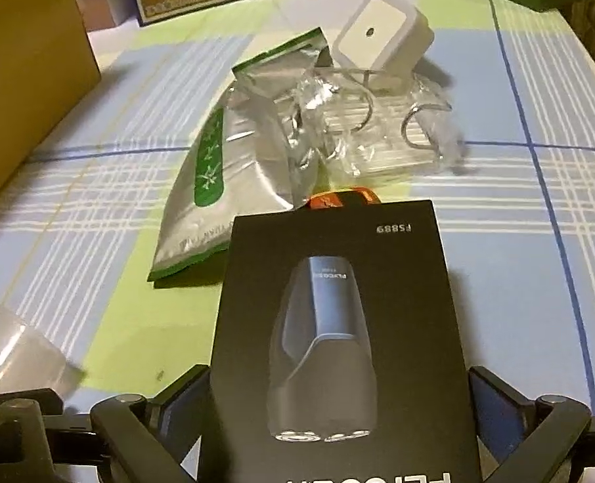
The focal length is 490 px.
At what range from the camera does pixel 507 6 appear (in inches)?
16.36

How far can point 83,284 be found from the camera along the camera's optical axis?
0.810ft

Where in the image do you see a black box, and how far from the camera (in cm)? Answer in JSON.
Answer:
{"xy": [334, 335], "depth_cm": 12.3}

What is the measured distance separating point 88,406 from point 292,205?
128mm

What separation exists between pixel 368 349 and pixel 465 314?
9.7cm

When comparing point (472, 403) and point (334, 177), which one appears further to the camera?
point (334, 177)

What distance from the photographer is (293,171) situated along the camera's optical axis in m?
0.232

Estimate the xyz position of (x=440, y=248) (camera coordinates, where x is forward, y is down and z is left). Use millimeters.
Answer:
(140, 2, -42)

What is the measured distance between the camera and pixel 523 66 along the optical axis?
33.3 centimetres

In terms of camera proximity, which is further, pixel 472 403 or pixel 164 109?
pixel 164 109

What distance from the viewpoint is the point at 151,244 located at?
10.21 inches

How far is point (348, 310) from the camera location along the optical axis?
0.127 metres

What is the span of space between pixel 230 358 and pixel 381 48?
24.8 centimetres

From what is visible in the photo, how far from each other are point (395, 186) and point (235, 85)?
111mm

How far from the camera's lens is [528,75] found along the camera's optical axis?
32.5cm

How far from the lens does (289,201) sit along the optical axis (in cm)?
21.5

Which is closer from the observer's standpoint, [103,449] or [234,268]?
[103,449]

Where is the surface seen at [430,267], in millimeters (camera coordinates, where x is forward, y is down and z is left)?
(135, 7, -38)
